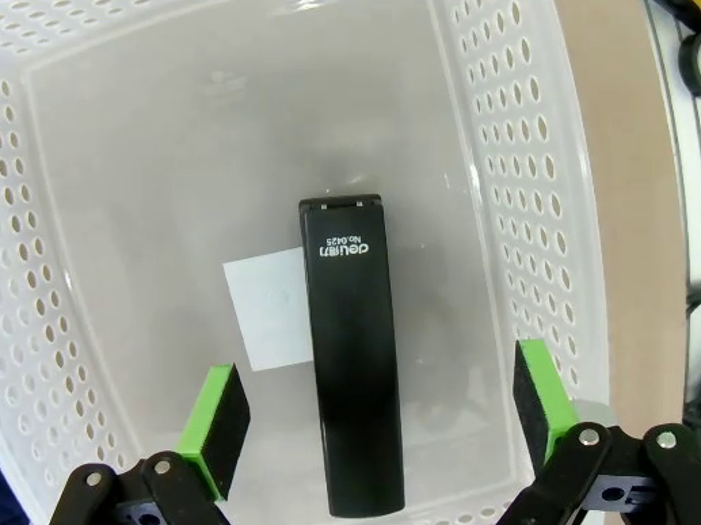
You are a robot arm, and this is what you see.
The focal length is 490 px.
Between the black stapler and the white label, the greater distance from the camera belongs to the white label.
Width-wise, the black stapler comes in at 28 mm.
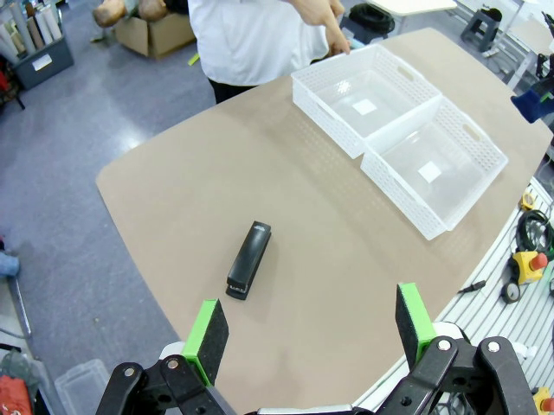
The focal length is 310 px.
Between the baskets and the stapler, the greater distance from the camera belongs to the baskets.
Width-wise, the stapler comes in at 34 mm.
